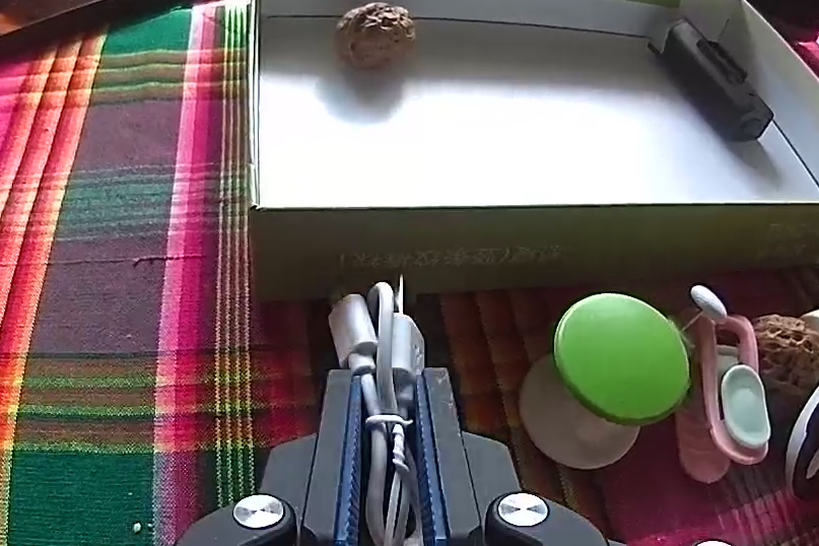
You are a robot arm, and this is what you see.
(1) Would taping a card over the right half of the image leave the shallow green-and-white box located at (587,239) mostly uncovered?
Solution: no
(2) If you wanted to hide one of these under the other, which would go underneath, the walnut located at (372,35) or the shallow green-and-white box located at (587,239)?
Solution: the walnut
